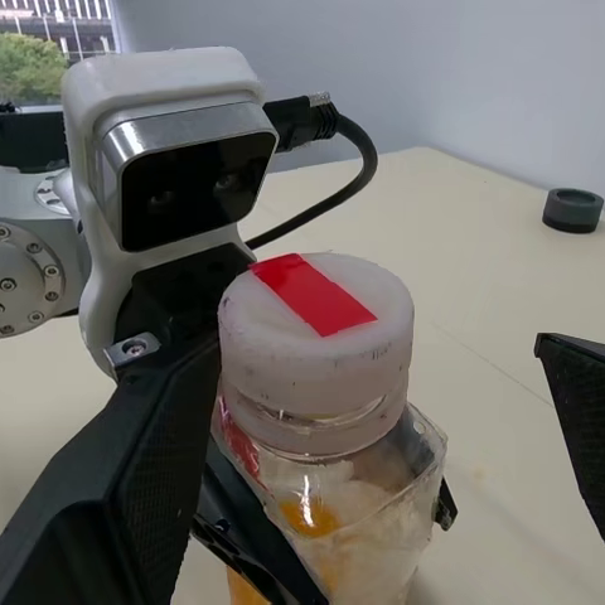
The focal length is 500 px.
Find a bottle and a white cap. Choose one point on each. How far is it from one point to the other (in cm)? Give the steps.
Bottle: at (316, 422), depth ≈ 9.9 cm
White cap: at (294, 371), depth ≈ 9.3 cm
Gap across the image ≈ 1.2 cm
Depth gap = 9.9 − 9.3 = 0.6 cm
Total distance = √(gap across the image² + depth gap²) = √(1.2² + 0.6²) = 1.3 cm
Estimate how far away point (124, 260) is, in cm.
14.6
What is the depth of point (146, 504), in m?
0.064
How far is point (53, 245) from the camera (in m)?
0.195
